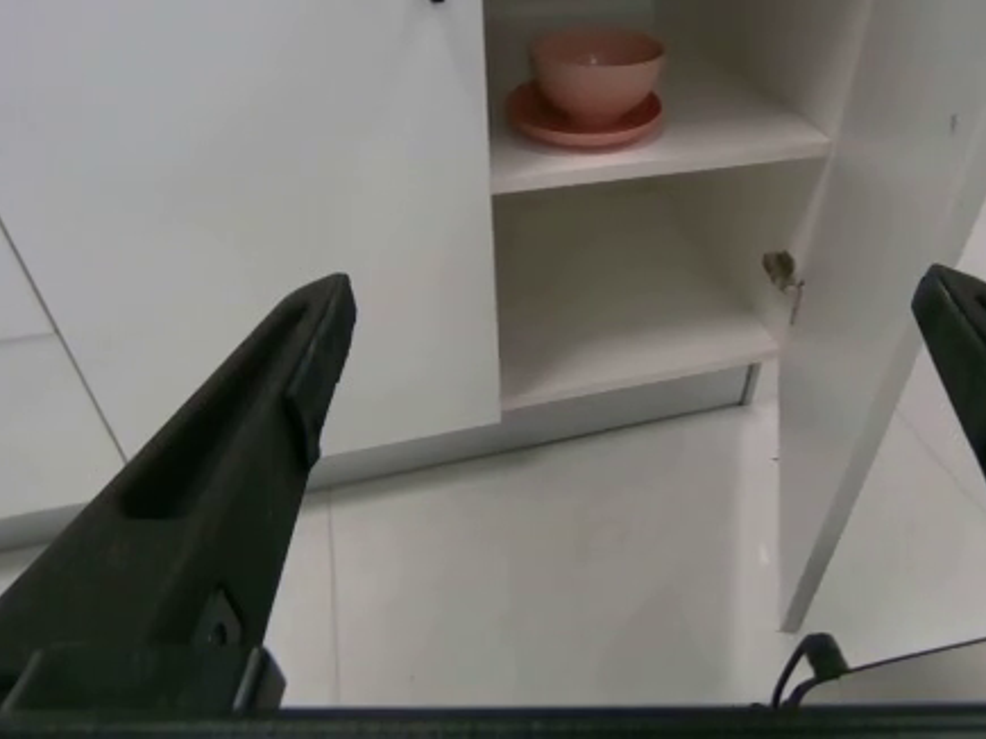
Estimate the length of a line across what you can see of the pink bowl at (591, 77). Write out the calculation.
Actual span ≈ 11.7 cm
Endpoints: (536, 77), (656, 77)
Apparent span = 656 − 536 = 120 px
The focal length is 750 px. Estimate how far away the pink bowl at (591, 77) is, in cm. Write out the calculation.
Distance = focal length × actual span ÷ apparent span = 750 × 11.7 ÷ 120 = 73.1 cm
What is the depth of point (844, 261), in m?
0.713
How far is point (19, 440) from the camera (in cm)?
67.1
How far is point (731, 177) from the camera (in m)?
0.952
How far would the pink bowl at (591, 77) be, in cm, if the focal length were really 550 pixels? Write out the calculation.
Distance = focal length × actual span ÷ apparent span = 550 × 11.7 ÷ 120 = 53.6 cm
